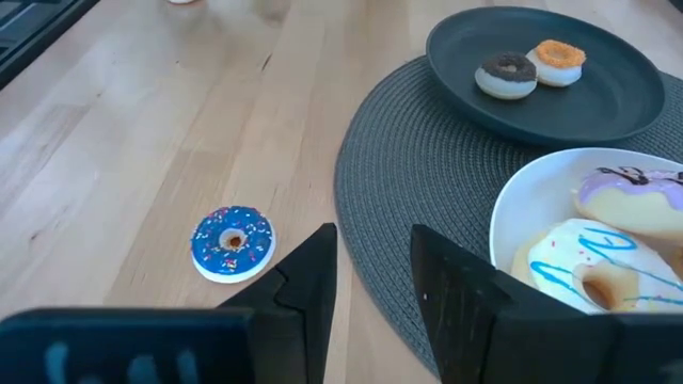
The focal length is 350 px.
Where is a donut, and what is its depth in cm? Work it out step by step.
Position in the image: (233, 238)
Edges: (192, 250), (274, 238)
Size in pixels = √((274 - 192)² + (250 - 238)²) = 83 px
Real size ≈ 4.6 cm
Depth = focal length × real size / size in pixels = 350 × 4.6 / 83 = 19.4 cm
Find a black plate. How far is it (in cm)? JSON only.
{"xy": [593, 112], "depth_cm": 28.2}
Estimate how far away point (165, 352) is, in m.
0.035
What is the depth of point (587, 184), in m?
0.202
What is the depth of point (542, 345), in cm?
4.9
